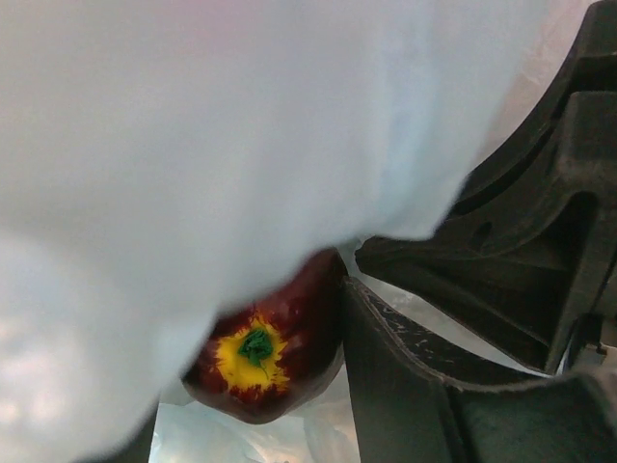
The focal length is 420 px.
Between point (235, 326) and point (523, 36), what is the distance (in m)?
0.175

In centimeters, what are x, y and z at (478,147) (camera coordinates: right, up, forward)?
(7.4, 3.7, 18.8)

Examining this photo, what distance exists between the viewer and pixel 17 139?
149mm

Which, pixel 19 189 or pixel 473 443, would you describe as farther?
pixel 19 189

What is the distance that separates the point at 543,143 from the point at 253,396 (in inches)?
3.99

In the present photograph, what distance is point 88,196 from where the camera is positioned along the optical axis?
148 mm

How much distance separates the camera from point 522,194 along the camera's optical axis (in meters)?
0.095

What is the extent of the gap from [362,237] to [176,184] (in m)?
0.080

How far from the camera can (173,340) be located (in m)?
0.114

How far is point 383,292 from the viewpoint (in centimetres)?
20.0

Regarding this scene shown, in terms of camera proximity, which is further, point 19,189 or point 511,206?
point 19,189

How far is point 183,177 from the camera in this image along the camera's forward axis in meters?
0.156

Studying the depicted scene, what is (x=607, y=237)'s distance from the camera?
7.8 centimetres

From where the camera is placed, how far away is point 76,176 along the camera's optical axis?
0.149m

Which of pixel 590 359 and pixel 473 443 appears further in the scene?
pixel 590 359

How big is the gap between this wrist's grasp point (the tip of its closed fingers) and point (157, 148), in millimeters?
65

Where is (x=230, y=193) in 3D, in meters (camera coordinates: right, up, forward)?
(-0.030, 0.015, 0.159)

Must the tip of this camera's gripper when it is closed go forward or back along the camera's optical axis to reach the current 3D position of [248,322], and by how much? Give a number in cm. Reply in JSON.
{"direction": "back", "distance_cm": 2.8}

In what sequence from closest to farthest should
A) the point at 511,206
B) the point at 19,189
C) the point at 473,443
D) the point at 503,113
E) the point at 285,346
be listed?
the point at 473,443, the point at 511,206, the point at 285,346, the point at 19,189, the point at 503,113

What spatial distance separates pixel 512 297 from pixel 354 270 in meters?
0.073

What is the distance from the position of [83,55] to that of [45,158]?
1.72 inches

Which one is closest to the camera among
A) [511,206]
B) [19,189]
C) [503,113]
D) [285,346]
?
[511,206]

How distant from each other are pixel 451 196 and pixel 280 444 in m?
0.142

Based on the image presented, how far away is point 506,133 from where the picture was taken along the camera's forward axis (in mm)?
193

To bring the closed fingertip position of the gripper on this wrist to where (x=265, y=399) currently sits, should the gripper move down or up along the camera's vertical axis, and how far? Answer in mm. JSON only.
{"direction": "down", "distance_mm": 32}

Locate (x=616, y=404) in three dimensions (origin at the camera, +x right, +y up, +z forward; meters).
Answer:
(0.024, -0.013, 0.034)

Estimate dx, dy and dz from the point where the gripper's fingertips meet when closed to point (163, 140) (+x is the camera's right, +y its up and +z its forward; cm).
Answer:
(-3.8, 5.3, 0.8)
